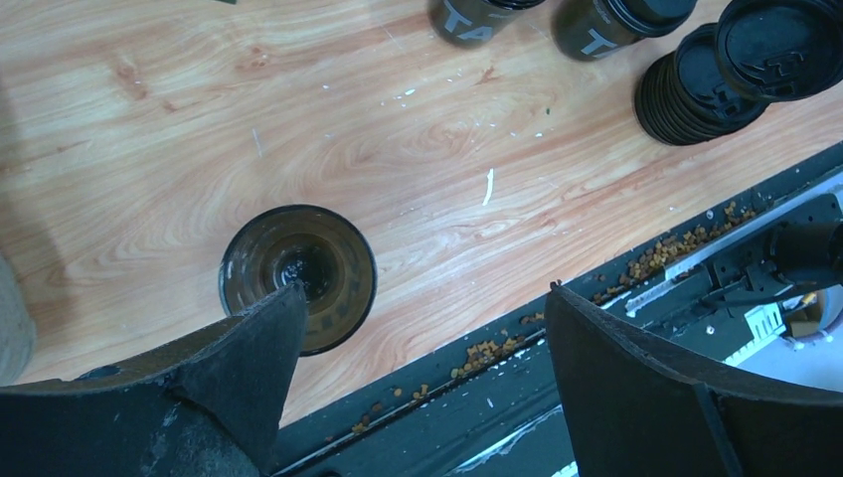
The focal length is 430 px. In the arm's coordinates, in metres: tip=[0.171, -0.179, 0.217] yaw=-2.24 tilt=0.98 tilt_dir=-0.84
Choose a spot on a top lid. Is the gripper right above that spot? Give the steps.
Top lid: pixel (779, 35)
Going straight down, the gripper lands at: (377, 284)
Gap right in the image ≈ 0.286 m
Gap up in the image ≈ 0.183 m
Image right, in the arm's axes = (cos(yaw), sin(yaw)) = (cos(-2.24), sin(-2.24)) = (-0.620, -0.784)
Image up, in the arm's axes = (-sin(yaw), cos(yaw)) = (0.784, -0.620)
Move = gap right × image right + gap up × image up = 0.286 × (-0.620, -0.784) + 0.183 × (0.784, -0.620) = (-0.034, -0.338) m
Goal = tip + move = (0.171, -0.179) + (-0.034, -0.338) = (0.137, -0.517) m
Distance to move = √((-0.034)² + (-0.338)²) = 0.340 m
Lined up (within 0.02 m)? 0.340 ≥ 0.02, so no
